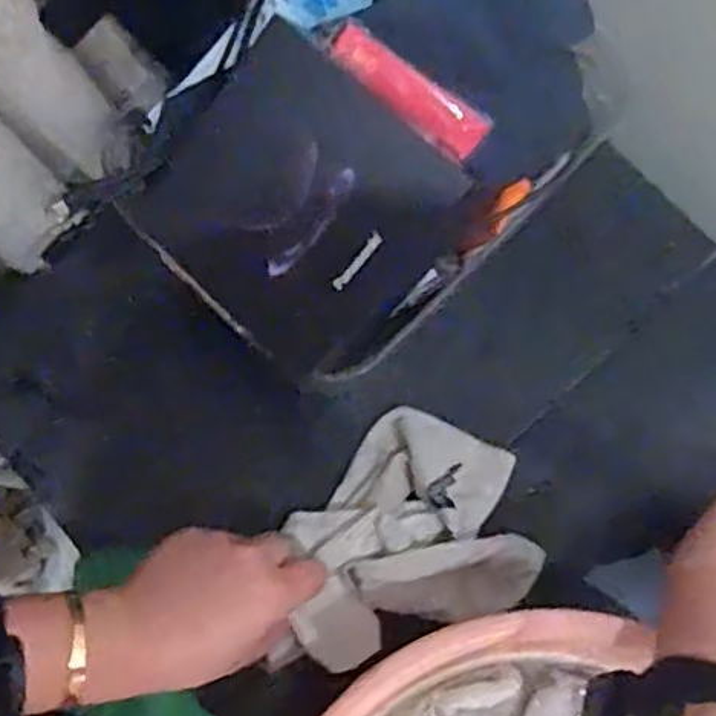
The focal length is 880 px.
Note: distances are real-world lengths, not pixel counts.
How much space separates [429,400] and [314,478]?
3.35 inches

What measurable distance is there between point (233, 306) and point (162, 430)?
5.06 inches

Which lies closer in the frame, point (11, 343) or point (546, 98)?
point (546, 98)

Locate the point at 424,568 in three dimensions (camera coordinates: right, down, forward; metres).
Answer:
(0.037, 0.120, 0.505)

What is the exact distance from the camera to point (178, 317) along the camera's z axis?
0.55 meters

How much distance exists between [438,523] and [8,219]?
12.31 inches

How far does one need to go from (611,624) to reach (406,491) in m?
0.14

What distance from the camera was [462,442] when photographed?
1.763 feet

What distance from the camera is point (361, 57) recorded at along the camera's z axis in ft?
1.52

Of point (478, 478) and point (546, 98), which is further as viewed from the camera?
point (478, 478)

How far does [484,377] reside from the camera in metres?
0.55

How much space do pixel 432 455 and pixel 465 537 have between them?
53mm

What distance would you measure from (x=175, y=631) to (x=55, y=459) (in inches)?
6.67

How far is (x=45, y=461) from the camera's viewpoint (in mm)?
537

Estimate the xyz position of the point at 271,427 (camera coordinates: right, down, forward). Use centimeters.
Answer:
(-5.5, 4.3, 54.4)

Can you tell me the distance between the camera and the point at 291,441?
1.778ft

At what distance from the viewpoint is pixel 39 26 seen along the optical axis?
40.3cm

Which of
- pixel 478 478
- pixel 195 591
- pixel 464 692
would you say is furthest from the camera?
pixel 478 478

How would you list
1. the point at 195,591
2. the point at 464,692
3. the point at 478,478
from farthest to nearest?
the point at 478,478 > the point at 464,692 > the point at 195,591

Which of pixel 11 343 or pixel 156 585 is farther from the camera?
pixel 11 343

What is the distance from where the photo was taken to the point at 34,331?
54.6cm

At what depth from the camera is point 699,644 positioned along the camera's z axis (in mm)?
369

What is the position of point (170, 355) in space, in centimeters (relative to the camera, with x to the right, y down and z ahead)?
(-12.0, -0.1, 55.2)
